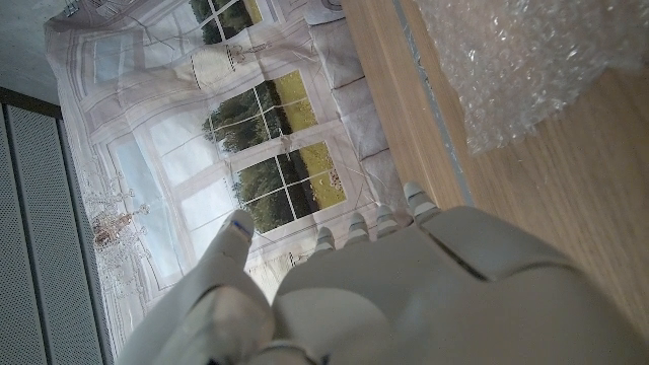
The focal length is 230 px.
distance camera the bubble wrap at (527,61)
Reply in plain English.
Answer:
In this image, the depth of the bubble wrap at (527,61) is roughly 15.1 cm.
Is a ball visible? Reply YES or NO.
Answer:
NO
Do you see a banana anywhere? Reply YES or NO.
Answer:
NO
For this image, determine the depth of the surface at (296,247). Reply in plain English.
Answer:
By my estimate, the surface at (296,247) is 49.6 cm from the camera.
